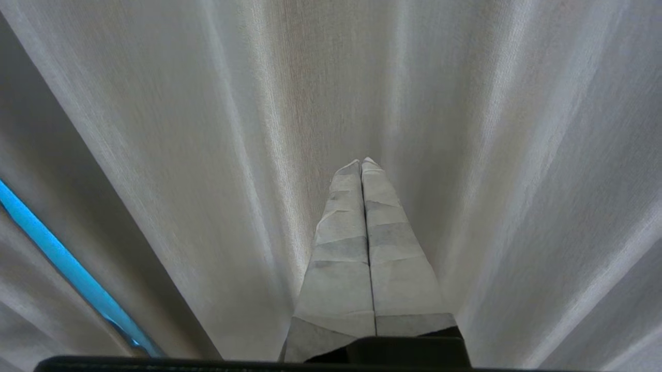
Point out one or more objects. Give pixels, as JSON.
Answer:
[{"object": "narrow bright blue strip", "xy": [57, 258]}]

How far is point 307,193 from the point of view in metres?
0.356
